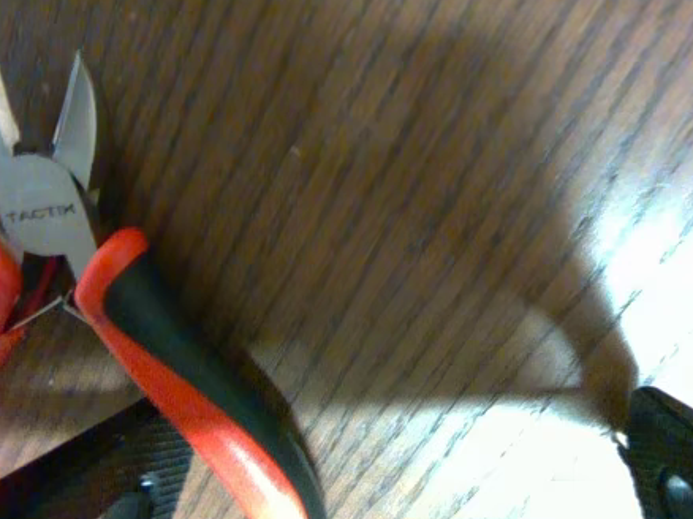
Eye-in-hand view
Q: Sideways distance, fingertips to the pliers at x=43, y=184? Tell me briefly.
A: It's 53 millimeters to the left.
